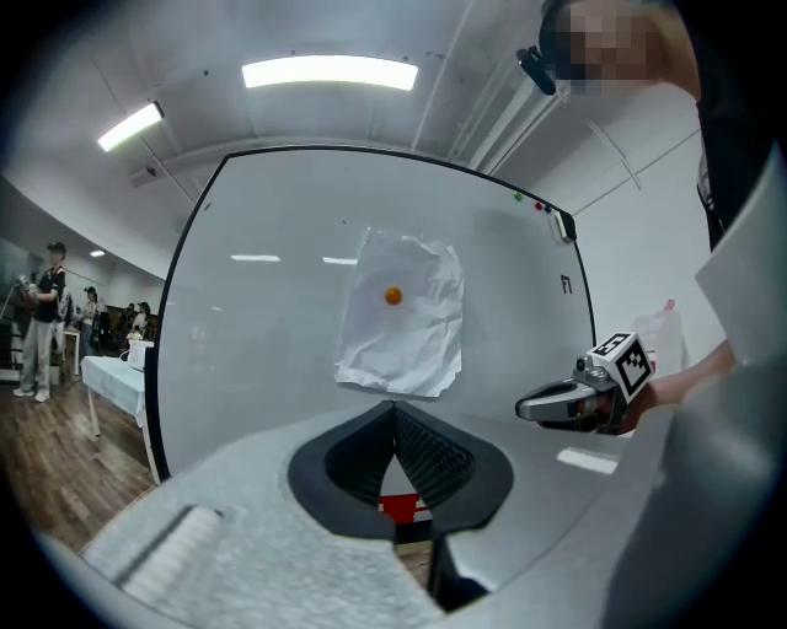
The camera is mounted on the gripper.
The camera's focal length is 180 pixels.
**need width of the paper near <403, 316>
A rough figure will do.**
Somewhere near 21 cm.

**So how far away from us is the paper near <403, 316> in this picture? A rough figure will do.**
The paper near <403, 316> sits about 33 cm away.

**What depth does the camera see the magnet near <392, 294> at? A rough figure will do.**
Estimated at 34 cm.

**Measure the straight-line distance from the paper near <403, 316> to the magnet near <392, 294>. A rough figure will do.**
roughly 5 cm

